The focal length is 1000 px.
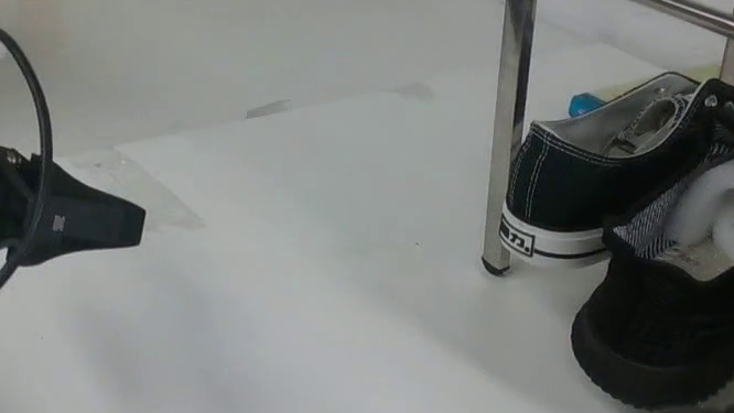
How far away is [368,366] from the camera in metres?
0.63

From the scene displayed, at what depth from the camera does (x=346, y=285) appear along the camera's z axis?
2.319ft

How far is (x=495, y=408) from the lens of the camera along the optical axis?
59.7cm

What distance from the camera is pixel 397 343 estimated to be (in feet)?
2.13

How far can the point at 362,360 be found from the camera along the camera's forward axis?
24.94 inches

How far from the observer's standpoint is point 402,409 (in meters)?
0.59
